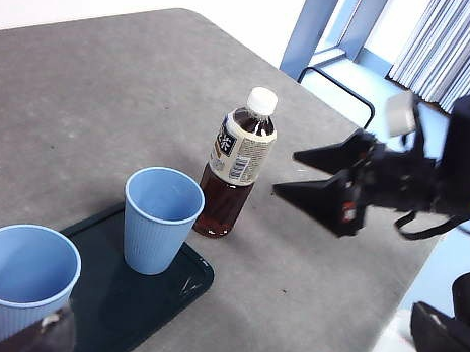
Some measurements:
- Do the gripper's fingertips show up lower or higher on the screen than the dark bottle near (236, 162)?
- Lower
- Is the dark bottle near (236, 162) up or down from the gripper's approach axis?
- Down
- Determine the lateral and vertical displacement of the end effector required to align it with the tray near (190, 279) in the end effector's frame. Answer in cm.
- Left: 6.6 cm / down: 20.8 cm
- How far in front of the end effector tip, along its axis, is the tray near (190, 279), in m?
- About 0.392 m
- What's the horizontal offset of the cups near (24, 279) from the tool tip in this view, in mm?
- Left: 204 mm
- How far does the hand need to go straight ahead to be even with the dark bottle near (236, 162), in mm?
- About 421 mm
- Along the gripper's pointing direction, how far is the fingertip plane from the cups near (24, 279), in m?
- About 0.273 m
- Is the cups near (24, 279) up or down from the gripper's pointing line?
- Down
